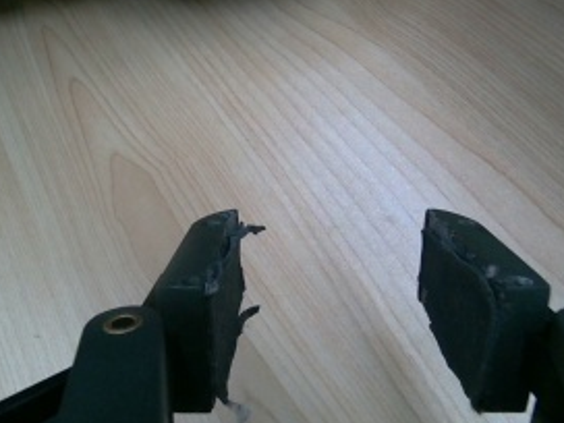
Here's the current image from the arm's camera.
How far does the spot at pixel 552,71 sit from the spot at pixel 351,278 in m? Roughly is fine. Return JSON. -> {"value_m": 0.12}
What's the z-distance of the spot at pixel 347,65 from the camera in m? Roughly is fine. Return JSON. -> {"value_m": 0.21}
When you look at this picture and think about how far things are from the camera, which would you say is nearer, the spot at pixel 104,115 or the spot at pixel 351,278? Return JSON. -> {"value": "spot at pixel 351,278"}
